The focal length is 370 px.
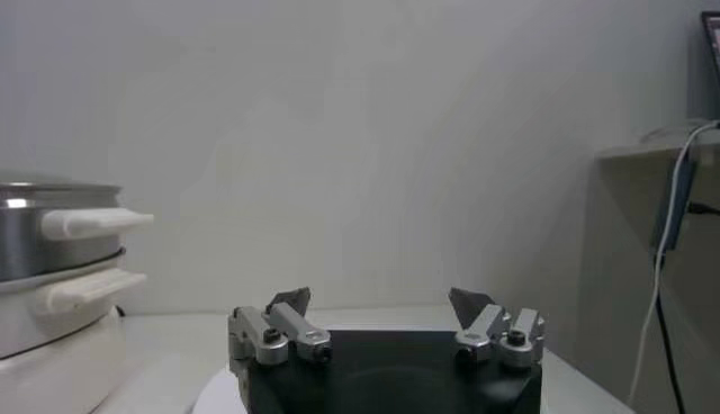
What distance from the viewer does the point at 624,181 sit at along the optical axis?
0.725m

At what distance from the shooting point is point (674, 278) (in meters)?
0.698

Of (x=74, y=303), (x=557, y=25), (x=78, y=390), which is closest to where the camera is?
(x=74, y=303)

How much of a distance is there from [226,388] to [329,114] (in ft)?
1.509

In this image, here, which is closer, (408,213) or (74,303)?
(74,303)

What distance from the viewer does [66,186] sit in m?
0.311

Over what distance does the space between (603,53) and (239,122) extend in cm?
69.3

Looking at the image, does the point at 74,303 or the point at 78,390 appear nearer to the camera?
the point at 74,303

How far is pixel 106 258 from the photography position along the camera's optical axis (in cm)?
35.2

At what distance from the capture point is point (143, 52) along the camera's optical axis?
62.5 cm

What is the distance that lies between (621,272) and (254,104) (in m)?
0.784

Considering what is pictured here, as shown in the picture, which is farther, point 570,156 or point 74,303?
point 570,156

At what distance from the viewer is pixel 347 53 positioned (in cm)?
65.1

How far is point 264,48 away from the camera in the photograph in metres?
0.640

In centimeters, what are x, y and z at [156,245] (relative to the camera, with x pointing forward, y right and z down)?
(64.9, -36.7, 6.6)

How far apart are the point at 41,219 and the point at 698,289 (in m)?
0.973

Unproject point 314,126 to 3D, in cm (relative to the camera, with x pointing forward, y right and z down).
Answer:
(65.7, -8.9, -14.6)

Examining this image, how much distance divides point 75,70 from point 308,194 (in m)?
0.444

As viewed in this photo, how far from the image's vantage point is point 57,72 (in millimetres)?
618

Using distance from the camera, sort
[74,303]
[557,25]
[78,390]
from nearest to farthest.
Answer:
[74,303] < [78,390] < [557,25]

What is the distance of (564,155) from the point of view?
2.323ft

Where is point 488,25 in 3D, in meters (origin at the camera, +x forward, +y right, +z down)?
(0.671, 0.229, -0.336)

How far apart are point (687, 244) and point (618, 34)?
41.7cm
